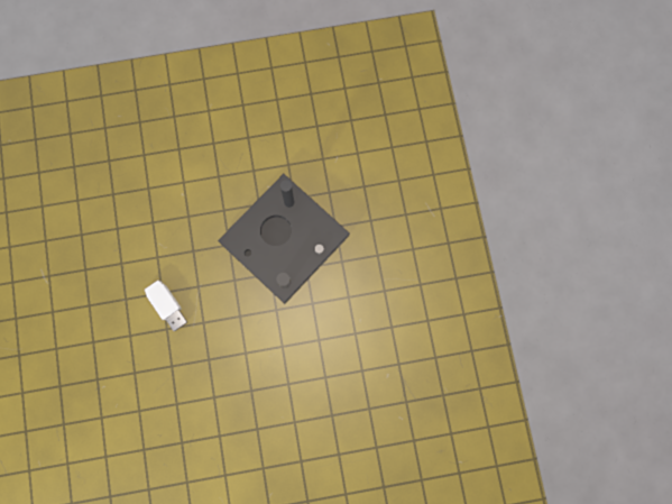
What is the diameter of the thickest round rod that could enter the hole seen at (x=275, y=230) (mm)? 25mm
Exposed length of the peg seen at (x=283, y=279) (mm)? 19mm
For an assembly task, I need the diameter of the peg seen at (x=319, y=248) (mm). 6mm
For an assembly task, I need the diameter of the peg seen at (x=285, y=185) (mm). 8mm
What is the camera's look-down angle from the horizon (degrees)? 80°
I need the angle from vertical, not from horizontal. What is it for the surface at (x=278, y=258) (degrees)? 90°
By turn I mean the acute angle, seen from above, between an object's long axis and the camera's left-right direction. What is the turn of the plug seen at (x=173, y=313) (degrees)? 54°
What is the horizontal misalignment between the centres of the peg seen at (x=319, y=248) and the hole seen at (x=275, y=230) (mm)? 37mm
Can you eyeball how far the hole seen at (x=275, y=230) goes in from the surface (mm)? 7mm
